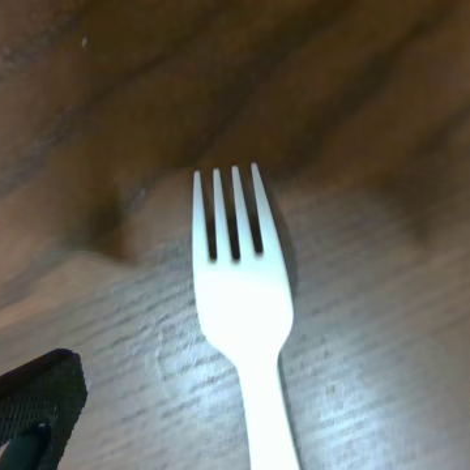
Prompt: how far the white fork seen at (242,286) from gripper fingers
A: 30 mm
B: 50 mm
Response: A: 30 mm

